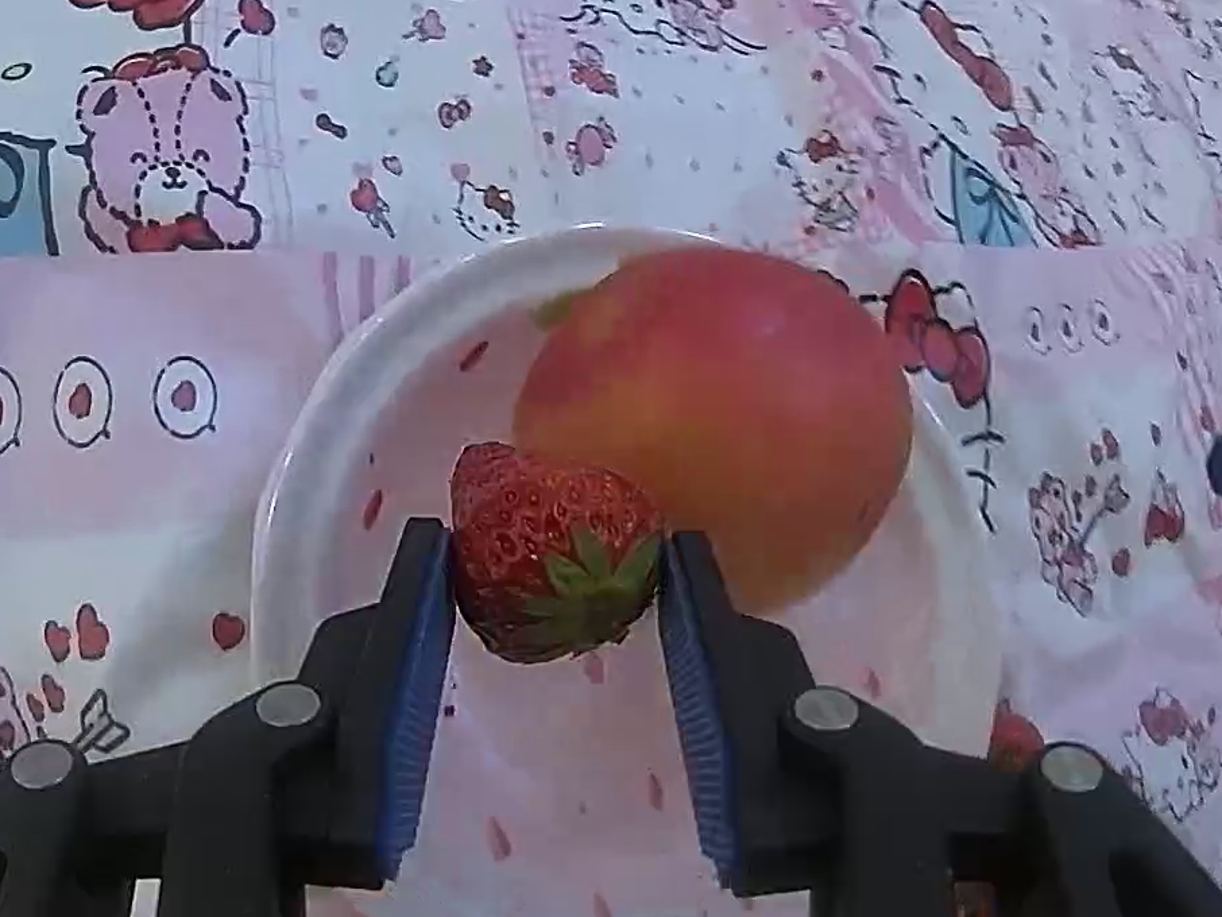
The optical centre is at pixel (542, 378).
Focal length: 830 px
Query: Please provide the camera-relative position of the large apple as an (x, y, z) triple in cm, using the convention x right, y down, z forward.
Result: (3.1, 0.7, 14.8)
